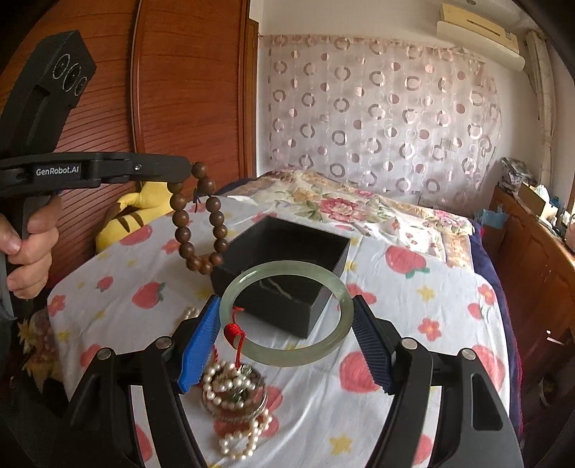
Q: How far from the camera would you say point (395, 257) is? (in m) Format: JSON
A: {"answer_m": 0.337}
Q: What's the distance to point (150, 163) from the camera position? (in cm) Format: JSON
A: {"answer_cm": 11.2}
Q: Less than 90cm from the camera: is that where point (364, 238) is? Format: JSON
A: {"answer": true}
